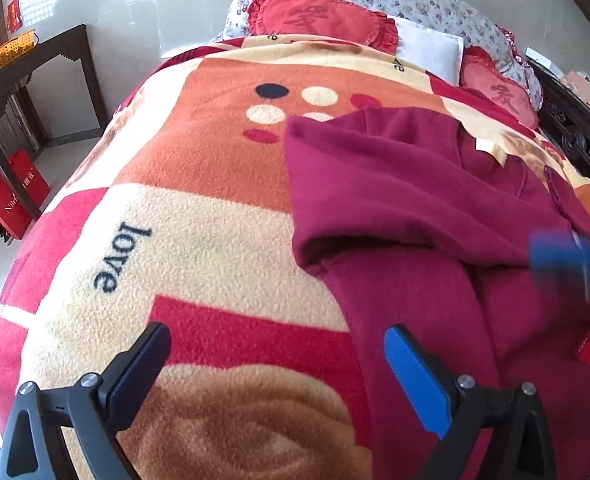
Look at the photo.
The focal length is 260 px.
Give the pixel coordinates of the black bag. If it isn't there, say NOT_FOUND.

NOT_FOUND

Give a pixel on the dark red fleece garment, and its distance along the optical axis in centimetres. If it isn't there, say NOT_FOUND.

[406, 214], 14.8 centimetres

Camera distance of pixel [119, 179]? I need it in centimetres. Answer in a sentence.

It's about 17.8 centimetres away.

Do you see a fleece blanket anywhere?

yes

